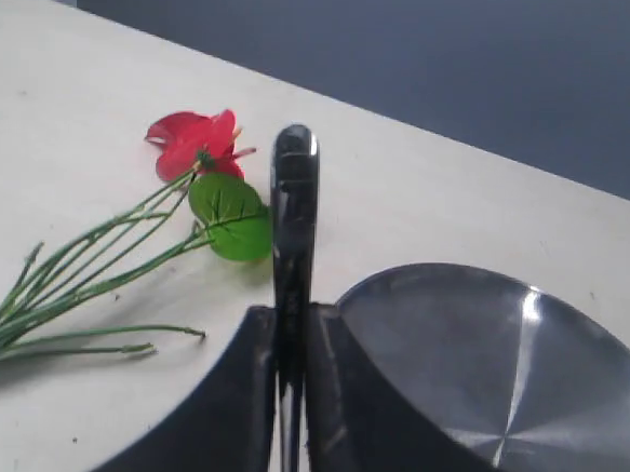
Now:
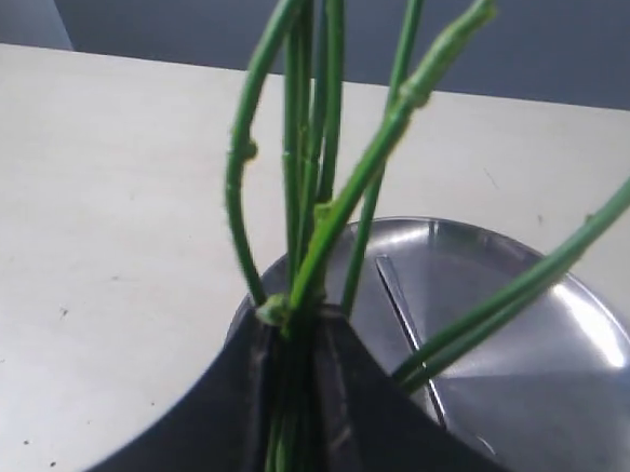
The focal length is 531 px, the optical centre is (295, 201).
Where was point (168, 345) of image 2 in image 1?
hidden
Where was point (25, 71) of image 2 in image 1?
[54, 27]
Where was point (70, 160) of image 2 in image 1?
[110, 133]
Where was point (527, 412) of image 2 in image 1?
out of view
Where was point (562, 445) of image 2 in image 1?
out of view
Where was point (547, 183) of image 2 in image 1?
[595, 262]
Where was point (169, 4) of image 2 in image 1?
out of view
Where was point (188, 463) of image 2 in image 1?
on the gripper
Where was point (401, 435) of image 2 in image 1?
on the gripper
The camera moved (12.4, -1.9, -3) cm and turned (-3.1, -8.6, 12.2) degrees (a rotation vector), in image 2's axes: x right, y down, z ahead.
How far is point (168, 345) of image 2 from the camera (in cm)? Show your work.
Match in image 1: hidden, so can't triangulate
Depth by eye ≈ 38.4 cm
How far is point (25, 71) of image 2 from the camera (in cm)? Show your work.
Match in image 1: (54, 27)
Lens distortion: small
Without the rotation = (54, 27) rotated by (3.1, 8.6, -12.2) degrees = (109, 51)
Disparity in x = 109 − 25 = 84 px
Pixels from centre = 109 − 295 = -186 px
Depth = (focal length × move right − pixels from centre × move ahead) / disparity = (531 × 12.4 − (-186) × (-3)) / 84 = (6584.4 − 558) / 84 = 6026.4 / 84 = 71.7 cm
